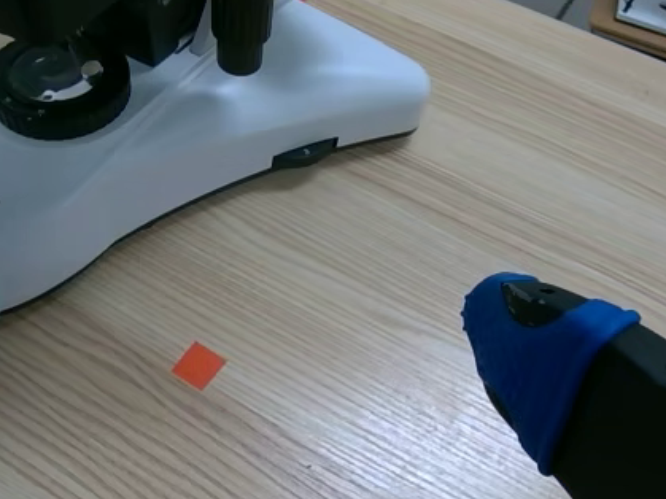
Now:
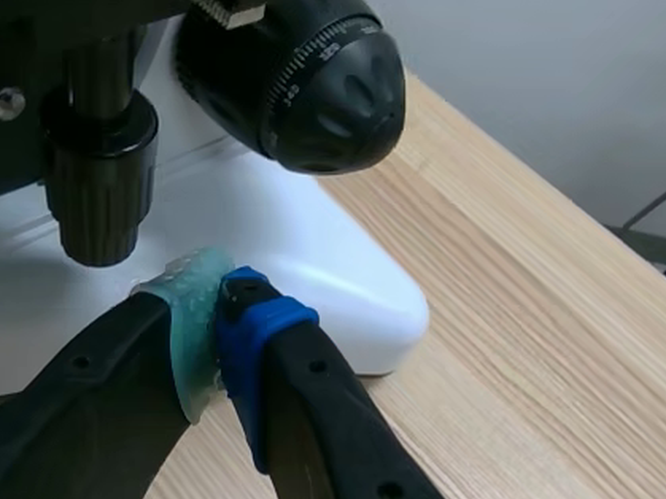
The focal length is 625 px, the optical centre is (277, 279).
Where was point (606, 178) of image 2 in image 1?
[514, 1]
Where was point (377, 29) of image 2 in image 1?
out of view
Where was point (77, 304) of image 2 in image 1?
[226, 118]
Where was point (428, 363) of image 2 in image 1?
[435, 122]
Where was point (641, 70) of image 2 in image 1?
out of view
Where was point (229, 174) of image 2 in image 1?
[277, 21]
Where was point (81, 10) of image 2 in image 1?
out of view
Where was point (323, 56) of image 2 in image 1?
out of view
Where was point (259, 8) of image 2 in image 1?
out of view
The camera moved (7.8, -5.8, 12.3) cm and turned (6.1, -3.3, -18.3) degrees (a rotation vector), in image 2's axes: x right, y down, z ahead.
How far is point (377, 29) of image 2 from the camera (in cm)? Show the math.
Match in image 1: out of view, so can't triangulate
Depth ~ 16.9 cm
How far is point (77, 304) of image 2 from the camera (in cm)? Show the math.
Match in image 1: (226, 118)
Lens distortion: small
Without the rotation = (226, 118) rotated by (-6.1, 3.3, 18.3) degrees = (304, 184)
Parallax in x = 304 - 77 = 227 px
Pixels from centre = 304 - 277 = 27 px
Depth = (focal length * move right - pixels from centre * move ahead) / parallax = (625 * 7.8 - 27 * 12.3) / 227 = (4875 - 332.1) / 227 = 4542.9 / 227 = 20.0 cm
